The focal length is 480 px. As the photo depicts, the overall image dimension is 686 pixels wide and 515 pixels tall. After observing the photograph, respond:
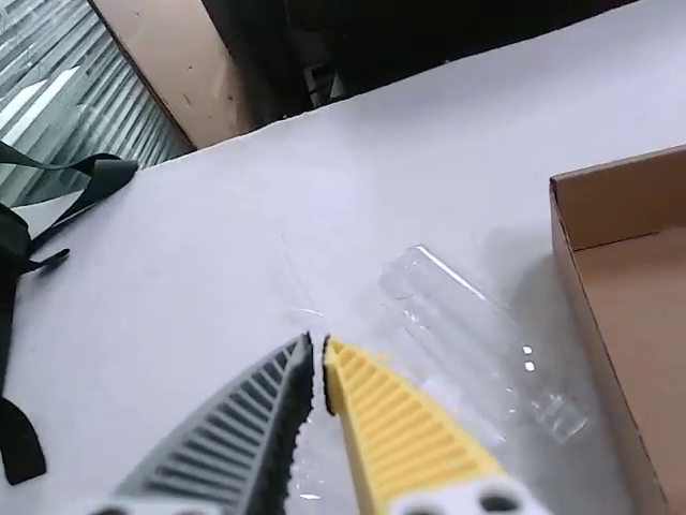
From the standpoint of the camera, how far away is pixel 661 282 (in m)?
0.238

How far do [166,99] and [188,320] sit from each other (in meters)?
1.081

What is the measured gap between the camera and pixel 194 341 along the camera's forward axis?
1.092ft

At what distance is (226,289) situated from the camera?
0.359 metres

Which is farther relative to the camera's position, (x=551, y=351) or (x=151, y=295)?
(x=151, y=295)

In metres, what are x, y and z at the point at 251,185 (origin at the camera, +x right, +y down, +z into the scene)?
(-0.086, -0.069, 0.449)

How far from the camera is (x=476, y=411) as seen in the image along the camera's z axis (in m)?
0.230

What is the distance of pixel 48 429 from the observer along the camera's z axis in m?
0.318

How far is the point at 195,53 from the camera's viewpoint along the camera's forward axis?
1.453 meters

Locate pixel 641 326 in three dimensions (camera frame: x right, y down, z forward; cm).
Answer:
(13.9, 3.1, 22.7)

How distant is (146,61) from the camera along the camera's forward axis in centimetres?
121.1

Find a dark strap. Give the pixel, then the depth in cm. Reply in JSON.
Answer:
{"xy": [9, 277], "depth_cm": 44.0}

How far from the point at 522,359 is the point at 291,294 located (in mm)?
159

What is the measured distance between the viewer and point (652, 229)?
0.808 feet

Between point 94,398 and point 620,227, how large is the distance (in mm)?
338

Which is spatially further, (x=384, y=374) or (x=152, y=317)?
(x=152, y=317)

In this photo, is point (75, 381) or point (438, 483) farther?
point (75, 381)

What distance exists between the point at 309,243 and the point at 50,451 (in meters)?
0.216
